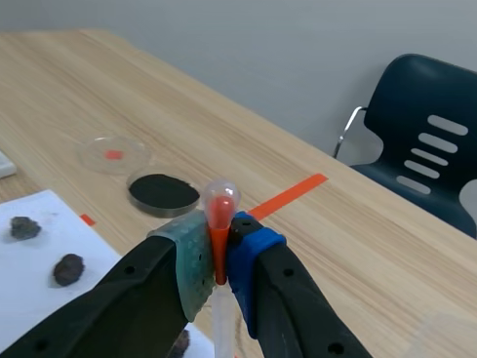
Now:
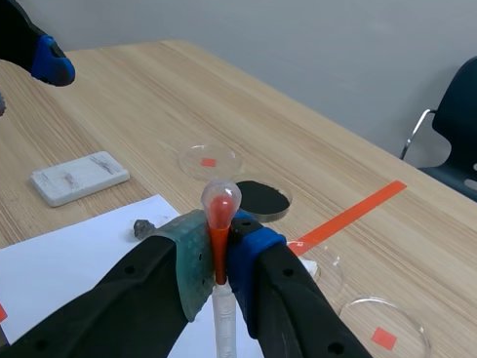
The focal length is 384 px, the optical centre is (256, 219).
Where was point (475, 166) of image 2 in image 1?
[406, 162]
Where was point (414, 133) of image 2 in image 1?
[346, 130]
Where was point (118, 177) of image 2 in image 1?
[1, 170]
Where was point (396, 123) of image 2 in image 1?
[330, 121]
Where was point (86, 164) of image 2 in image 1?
out of view
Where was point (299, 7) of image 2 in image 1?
[230, 1]
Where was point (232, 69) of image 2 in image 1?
[154, 61]
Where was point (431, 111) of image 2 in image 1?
[362, 108]
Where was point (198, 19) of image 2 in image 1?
[125, 10]
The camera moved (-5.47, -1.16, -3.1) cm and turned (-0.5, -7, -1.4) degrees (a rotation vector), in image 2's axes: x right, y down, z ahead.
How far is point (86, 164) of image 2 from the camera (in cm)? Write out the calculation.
Match in image 1: out of view, so can't triangulate
Depth ≈ 48.9 cm
